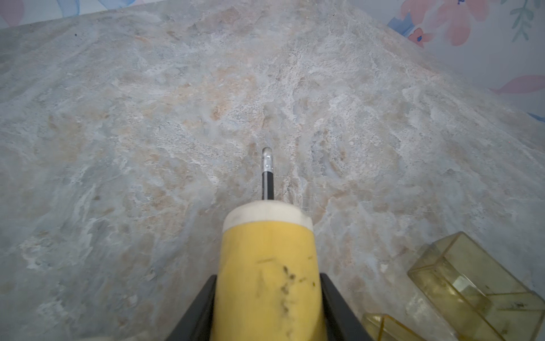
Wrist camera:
<question>Estimate depth: point (x=366, y=170). I need it in mm.</question>
<answer>Point (x=366, y=170) has a depth from the camera of 205 mm.</answer>
<question>Distance from point (x=256, y=136) to the yellow sharpener located at (x=266, y=265) in mm?</question>
<answer>The real-world distance between the yellow sharpener located at (x=266, y=265) and point (x=256, y=136) is approximately 159 mm.</answer>
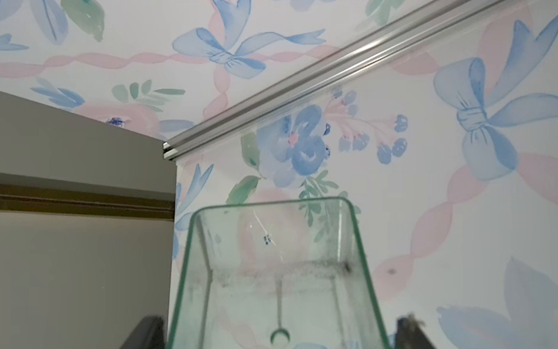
<question>Estimate depth: point (x=462, y=195). I need it in mm.</question>
<answer>Point (x=462, y=195) has a depth from the camera of 455 mm.</answer>
<question>Distance from point (x=517, y=160) to point (x=410, y=300) in mm?</question>
<answer>The real-world distance between point (x=410, y=300) and point (x=517, y=160) is approximately 189 mm.</answer>
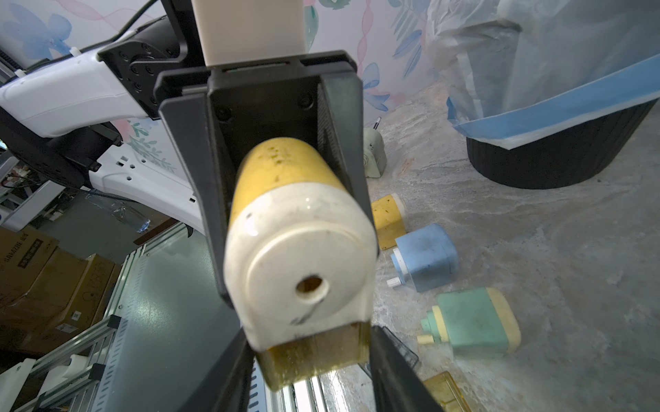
<question>Estimate depth: the amber tray located at (x=314, y=360). I need it in mm.</question>
<answer>The amber tray located at (x=314, y=360) has a depth from the camera of 91 mm.</answer>
<question>Distance from the amber tray located at (x=314, y=360) to the yellow pencil sharpener located at (x=299, y=249) in mm?</question>
<answer>The real-world distance between the yellow pencil sharpener located at (x=299, y=249) and the amber tray located at (x=314, y=360) is approximately 57 mm.</answer>
